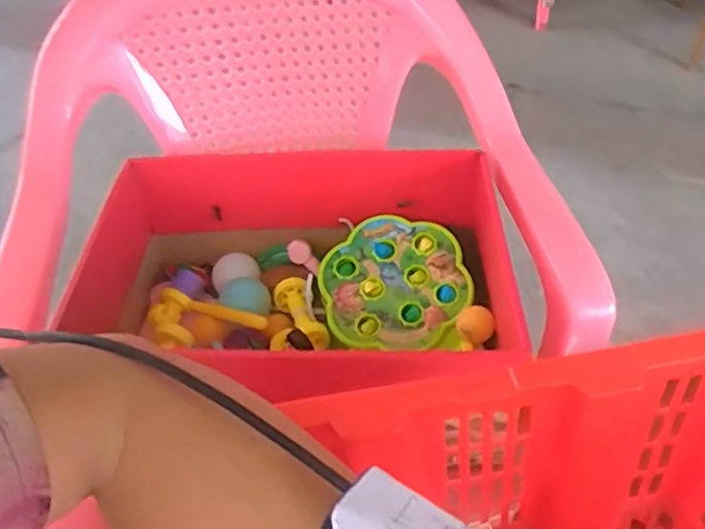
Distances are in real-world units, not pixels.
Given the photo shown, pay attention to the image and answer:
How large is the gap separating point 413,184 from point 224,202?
0.700 ft

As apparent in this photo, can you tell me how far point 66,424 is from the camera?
0.274 metres

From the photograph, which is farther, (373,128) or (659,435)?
(373,128)

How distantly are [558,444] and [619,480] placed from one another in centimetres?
8.3

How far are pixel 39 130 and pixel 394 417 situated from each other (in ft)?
1.704

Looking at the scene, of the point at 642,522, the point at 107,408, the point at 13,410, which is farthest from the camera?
the point at 642,522

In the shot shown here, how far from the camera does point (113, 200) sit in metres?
0.723

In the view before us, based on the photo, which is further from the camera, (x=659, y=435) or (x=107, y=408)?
(x=659, y=435)

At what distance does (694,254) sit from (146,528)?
146.9cm

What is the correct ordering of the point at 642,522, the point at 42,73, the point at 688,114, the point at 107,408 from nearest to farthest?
the point at 107,408, the point at 642,522, the point at 42,73, the point at 688,114

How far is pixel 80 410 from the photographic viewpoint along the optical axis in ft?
0.905

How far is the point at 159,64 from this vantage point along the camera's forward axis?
0.715 metres

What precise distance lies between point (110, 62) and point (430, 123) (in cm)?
109.6

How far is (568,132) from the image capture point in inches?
65.27

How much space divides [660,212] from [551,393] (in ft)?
4.092

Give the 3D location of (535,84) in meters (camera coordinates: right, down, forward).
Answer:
(0.488, -0.478, 1.718)

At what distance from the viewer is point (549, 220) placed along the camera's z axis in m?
0.623

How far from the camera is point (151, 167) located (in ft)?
2.315

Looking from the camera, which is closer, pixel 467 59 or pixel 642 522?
pixel 642 522

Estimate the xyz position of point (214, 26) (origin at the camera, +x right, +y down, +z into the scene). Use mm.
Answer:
(-146, -253, 712)

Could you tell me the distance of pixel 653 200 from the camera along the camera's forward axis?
55.91 inches

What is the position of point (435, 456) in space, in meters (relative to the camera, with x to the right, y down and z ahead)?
(0.046, 0.107, 0.354)

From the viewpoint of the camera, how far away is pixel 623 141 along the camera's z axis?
1.626 metres
